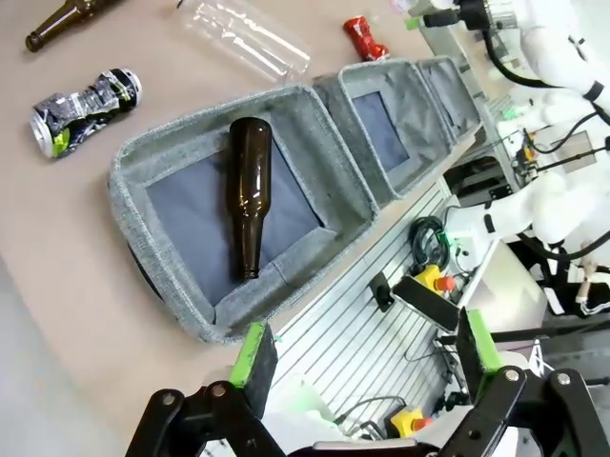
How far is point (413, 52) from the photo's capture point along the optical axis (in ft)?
2.889

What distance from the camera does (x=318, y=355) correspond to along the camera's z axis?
0.638 m

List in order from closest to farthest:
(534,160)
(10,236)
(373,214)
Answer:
(10,236) < (373,214) < (534,160)

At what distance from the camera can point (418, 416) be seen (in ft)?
2.265

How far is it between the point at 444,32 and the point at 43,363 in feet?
6.458

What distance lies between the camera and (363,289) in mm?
753

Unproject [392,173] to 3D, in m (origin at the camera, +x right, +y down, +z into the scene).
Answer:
(0.169, -0.117, 0.653)

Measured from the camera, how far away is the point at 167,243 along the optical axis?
355 mm

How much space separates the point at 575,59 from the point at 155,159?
26.49 inches

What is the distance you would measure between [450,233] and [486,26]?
0.618m

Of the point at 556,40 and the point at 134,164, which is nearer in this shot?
the point at 134,164

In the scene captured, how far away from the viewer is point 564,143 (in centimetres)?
191.5

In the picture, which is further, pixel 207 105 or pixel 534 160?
pixel 534 160

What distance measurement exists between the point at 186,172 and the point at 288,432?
1.357ft

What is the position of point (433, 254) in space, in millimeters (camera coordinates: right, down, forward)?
(356, 58, 919)

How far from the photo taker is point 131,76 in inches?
12.52

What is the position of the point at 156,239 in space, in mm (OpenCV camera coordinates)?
(-159, 6, 346)

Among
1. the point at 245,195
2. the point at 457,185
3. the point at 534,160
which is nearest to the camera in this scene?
the point at 245,195

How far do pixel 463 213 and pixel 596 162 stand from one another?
2307 mm

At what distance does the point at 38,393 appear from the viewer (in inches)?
9.67

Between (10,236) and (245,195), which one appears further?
(245,195)

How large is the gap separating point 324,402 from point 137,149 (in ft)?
1.828

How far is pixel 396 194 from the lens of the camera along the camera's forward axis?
1.637ft
